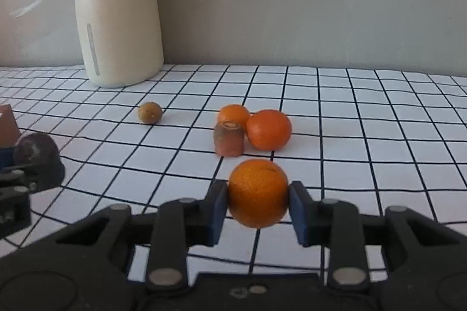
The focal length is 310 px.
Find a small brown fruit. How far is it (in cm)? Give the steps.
Pixel: (150, 113)
Edges: (136, 113), (163, 113)
Apparent size = 163 - 136 = 27 px
Real size: about 3.1 cm
Depth = focal length * real size / apparent size = 310 * 3.1 / 27 = 35.6 cm
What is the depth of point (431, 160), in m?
0.282
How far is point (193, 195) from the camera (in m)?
0.254
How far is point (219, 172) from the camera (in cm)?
28.0
